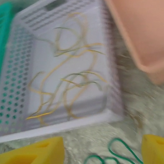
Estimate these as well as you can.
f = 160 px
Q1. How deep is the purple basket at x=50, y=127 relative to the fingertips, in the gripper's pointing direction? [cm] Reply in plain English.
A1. The purple basket at x=50, y=127 is 12.4 cm ahead.

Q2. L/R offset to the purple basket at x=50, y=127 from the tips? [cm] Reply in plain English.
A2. About 7.6 cm left, I think.

